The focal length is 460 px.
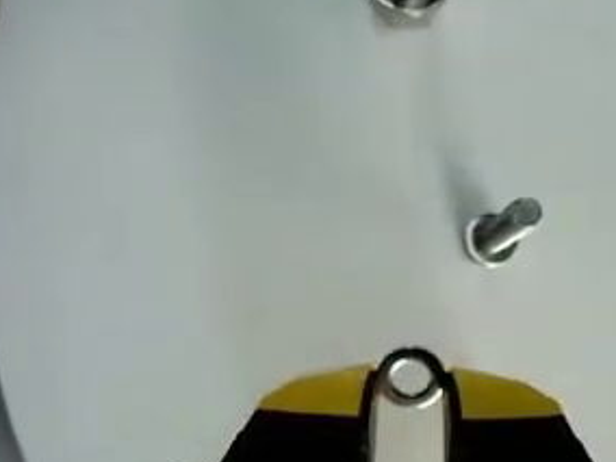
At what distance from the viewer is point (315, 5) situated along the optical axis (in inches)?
7.82

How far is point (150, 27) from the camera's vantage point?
21.4cm

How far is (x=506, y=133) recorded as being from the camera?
0.17 metres

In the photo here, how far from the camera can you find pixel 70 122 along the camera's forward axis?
0.21 metres

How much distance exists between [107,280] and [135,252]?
0.065ft

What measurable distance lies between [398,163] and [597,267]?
9.2cm

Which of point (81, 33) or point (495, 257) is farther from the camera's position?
point (81, 33)

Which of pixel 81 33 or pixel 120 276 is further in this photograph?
pixel 81 33

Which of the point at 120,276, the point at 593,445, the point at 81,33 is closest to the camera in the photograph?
the point at 593,445

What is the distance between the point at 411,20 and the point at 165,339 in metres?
0.17

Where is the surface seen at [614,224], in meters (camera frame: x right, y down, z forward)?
(0.123, 0.001, 0.157)

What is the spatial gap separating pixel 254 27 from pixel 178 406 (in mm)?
172

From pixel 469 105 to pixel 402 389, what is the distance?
0.384ft

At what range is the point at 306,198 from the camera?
7.19 inches

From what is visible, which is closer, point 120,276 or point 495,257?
point 495,257

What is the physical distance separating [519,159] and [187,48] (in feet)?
0.53

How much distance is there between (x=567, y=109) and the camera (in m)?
0.17

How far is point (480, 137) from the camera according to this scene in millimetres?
174

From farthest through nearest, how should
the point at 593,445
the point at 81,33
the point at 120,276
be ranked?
the point at 81,33
the point at 120,276
the point at 593,445

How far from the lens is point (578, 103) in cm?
16.8

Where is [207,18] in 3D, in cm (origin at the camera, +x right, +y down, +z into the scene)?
(-5.4, -10.3, 20.8)

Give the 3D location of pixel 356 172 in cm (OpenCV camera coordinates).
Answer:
(1.9, -2.3, 18.1)

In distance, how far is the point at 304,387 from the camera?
0.10 meters
